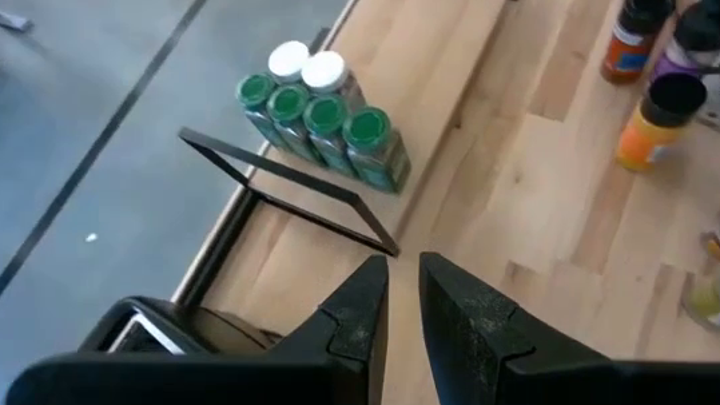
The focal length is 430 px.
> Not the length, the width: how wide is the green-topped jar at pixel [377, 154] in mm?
51 mm
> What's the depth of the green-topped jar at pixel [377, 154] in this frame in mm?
393 mm
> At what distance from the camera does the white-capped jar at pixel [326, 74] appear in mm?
428 mm
